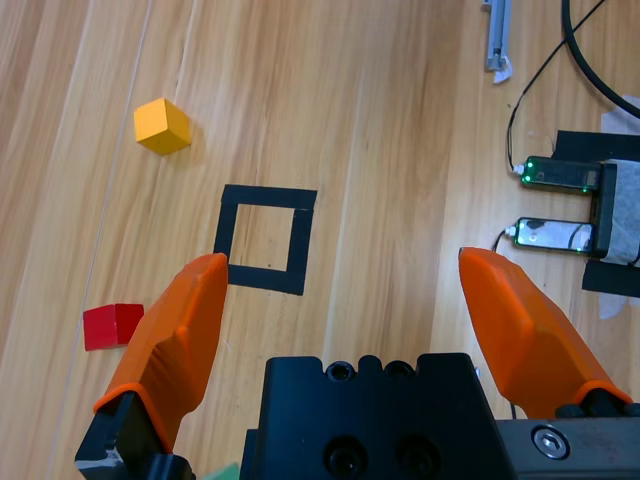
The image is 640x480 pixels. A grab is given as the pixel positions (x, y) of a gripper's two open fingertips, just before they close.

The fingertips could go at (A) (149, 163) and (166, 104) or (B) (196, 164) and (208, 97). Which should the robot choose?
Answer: A

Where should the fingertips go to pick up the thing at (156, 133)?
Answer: [[165, 164], [176, 99]]

